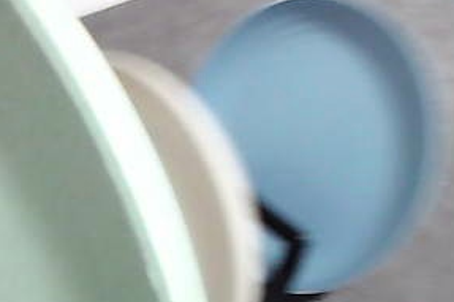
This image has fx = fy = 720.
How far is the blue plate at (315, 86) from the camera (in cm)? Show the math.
Real span ~ 19.2 cm
Edge pixels: (275, 3), (388, 254)
Span in the image = sqrt((388 - 275)**2 + (254 - 3)**2) = 275 px
Depth = focal length * real span / span in the image = 720 * 19.2 / 275 = 50.3 cm
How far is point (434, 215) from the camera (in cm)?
61.6
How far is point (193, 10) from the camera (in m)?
0.821
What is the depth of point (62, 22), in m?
0.098
